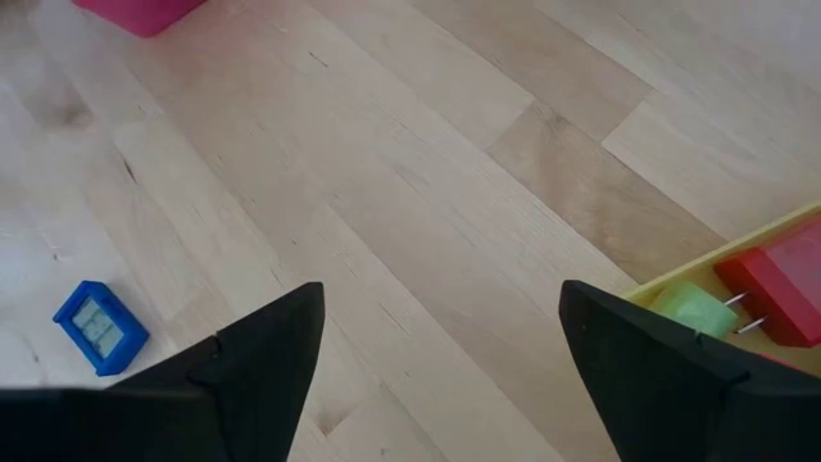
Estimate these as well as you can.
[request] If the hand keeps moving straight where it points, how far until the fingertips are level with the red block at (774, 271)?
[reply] 7.0 centimetres
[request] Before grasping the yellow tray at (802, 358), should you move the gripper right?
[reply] Yes
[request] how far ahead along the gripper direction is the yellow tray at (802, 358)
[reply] 6.7 centimetres
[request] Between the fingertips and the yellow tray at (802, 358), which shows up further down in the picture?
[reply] The yellow tray at (802, 358)
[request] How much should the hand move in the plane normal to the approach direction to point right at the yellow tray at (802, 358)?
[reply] Right by 17.5 centimetres / down by 6.9 centimetres
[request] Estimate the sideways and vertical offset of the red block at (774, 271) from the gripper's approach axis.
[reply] Right by 15.1 centimetres / down by 2.5 centimetres
